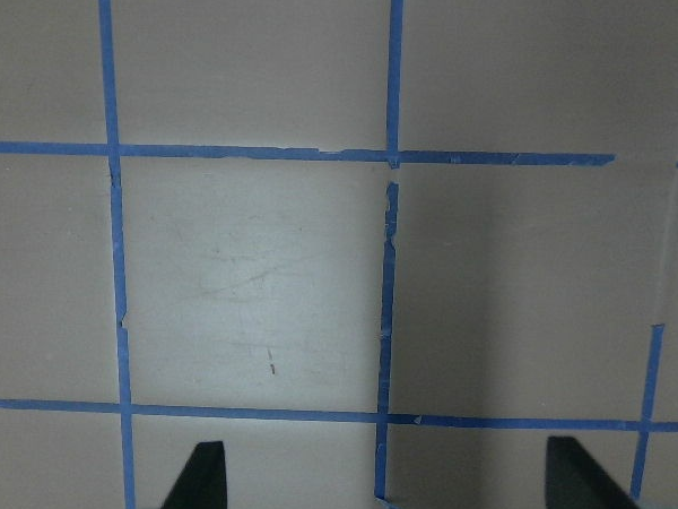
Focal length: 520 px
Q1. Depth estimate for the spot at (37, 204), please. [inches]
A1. 18.2 in.

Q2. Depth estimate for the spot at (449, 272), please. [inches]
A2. 18.1 in.

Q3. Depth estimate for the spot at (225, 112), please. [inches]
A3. 17.4 in.

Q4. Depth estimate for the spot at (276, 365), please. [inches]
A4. 18.9 in.

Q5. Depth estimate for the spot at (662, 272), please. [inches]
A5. 17.8 in.

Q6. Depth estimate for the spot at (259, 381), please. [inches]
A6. 19.0 in.

